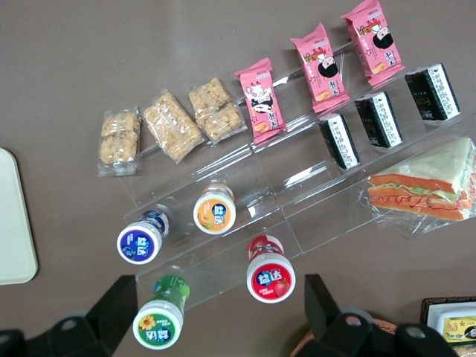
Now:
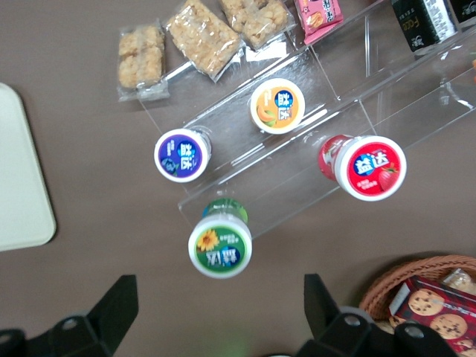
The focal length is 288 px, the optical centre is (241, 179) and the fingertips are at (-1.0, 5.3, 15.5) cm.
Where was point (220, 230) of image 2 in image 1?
[157, 316]
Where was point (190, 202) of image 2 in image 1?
[145, 274]
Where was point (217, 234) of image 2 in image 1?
[154, 319]
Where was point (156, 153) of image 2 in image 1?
[119, 241]
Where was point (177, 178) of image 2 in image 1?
[134, 261]
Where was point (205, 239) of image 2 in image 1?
[145, 322]
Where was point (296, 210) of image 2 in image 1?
[229, 287]
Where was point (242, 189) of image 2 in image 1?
[188, 267]
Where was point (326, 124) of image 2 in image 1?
[254, 224]
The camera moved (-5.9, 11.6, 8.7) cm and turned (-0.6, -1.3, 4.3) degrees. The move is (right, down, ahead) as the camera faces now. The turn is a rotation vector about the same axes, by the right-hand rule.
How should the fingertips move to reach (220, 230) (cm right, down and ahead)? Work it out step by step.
Same point in image 1: (157, 316)
Lens distortion: small
Without the rotation = (157, 316) rotated by (0.6, 1.3, -4.3) degrees = (175, 317)
Shift in y = 317 − 230 = 87 px
Pixels from centre = 317 − 179 = 138 px
Depth = (focal length × move down − pixels from centre × move ahead) / shift = (288 × 11.6 − 138 × 8.7) / 87 = (3340.8 − 1200.6) / 87 = 2140.2 / 87 = 24.6 cm
Right of the camera = (x − centre x) × depth / focal length = (220 − 241) × 24.6 / 288 = -1.8 cm
Down from the camera = (y − centre y) × depth / focal length = (230 − 179) × 24.6 / 288 = 4.4 cm
From the fingertips = (right, down, depth) − fingertips = (-1.8, 4.4, 24.6) − (-1.0, 5.3, 15.5) = (-0.8, -0.9, 9.1) cm
Between the fingers? no
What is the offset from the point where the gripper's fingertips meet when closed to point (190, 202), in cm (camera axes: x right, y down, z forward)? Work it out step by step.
Same point in image 1: (145, 274)
Lens distortion: small
Without the rotation = (145, 274) rotated by (0.6, 1.3, -4.3) degrees = (160, 277)
Shift in y = 277 − 202 = 75 px
Pixels from centre = 277 − 179 = 98 px
Depth = (focal length × move down − pixels from centre × move ahead) / shift = (288 × 11.6 − 98 × 8.7) / 75 = (3340.8 − 852.6) / 75 = 2488.2 / 75 = 33.2 cm
Right of the camera = (x − centre x) × depth / focal length = (190 − 241) × 33.2 / 288 = -5.9 cm
Down from the camera = (y − centre y) × depth / focal length = (202 − 179) × 33.2 / 288 = 2.7 cm
From the fingertips = (right, down, depth) − fingertips = (-5.9, 2.7, 33.2) − (-1.0, 5.3, 15.5) = (-4.9, -2.6, 17.7) cm
Between the fingers? no
